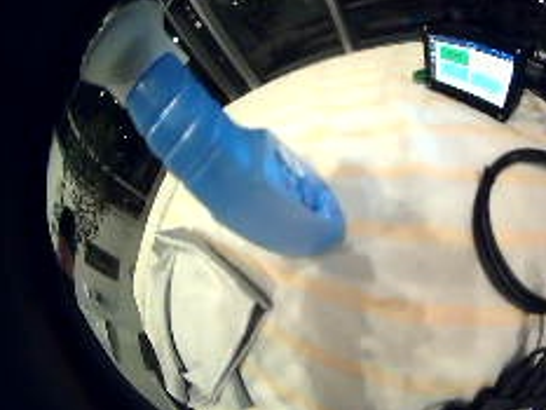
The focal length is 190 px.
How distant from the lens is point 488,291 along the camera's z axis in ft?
0.224

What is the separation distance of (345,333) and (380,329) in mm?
30

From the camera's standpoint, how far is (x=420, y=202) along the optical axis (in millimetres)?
135

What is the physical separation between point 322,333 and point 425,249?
0.118 meters

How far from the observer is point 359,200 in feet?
0.583

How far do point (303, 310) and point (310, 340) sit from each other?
31mm

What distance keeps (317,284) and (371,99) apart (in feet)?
0.878

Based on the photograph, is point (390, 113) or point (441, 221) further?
point (390, 113)

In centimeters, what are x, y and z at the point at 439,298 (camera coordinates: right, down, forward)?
(11.6, 8.0, 9.6)

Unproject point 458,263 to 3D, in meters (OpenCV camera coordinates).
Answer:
(0.136, 0.054, 0.095)

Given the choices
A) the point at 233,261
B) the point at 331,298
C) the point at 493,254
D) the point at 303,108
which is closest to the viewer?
the point at 493,254

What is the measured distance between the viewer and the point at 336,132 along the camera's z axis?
0.804 ft

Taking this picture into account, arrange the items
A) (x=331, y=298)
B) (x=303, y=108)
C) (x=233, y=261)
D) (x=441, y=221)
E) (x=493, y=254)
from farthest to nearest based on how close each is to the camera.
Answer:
(x=303, y=108) → (x=233, y=261) → (x=331, y=298) → (x=441, y=221) → (x=493, y=254)

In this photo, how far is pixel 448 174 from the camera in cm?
12.4

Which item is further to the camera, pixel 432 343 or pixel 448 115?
pixel 448 115

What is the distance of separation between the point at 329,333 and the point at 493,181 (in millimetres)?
206

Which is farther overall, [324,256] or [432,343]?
[324,256]

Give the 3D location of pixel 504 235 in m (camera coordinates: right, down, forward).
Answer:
(0.177, 0.035, 0.070)

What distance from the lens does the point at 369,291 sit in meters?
0.137

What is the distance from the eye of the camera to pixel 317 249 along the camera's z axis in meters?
0.161

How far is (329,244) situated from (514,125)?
0.262 metres

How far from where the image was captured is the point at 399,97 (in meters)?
0.203

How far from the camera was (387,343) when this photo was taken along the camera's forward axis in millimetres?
109
